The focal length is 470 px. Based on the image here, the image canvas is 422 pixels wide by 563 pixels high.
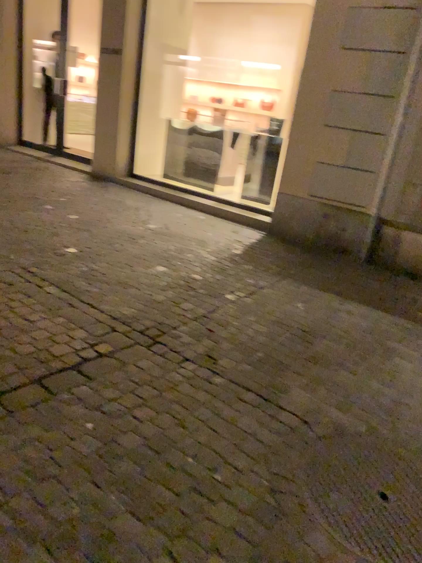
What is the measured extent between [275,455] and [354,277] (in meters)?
2.68

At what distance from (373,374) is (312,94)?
3.36m

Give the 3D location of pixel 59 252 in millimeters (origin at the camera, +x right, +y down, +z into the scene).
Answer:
(-1246, -185, 3846)

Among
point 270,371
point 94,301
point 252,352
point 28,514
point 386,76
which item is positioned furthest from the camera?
point 386,76

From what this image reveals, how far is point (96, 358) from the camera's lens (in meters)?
2.45

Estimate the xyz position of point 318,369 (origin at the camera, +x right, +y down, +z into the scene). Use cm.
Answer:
(63, 55, 270)

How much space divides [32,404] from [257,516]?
1036 millimetres

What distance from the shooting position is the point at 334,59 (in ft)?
15.2

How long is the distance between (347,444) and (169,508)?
0.93m

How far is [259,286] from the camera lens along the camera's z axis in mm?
3793

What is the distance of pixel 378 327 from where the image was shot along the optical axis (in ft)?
11.0

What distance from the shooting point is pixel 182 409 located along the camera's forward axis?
7.05 ft

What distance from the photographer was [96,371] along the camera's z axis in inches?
91.8

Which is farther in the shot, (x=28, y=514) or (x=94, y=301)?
(x=94, y=301)

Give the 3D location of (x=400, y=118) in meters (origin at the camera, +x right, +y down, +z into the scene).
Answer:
(1.78, -1.47, 4.37)

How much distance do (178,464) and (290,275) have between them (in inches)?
101

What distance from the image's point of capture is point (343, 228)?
4.89 meters

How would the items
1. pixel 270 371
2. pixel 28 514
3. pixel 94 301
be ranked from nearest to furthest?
pixel 28 514, pixel 270 371, pixel 94 301

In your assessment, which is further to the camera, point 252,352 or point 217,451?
point 252,352

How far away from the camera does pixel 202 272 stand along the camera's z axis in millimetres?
3883

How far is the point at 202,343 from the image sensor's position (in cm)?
280

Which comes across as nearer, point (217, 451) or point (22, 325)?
point (217, 451)

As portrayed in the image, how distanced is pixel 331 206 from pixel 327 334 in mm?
2164
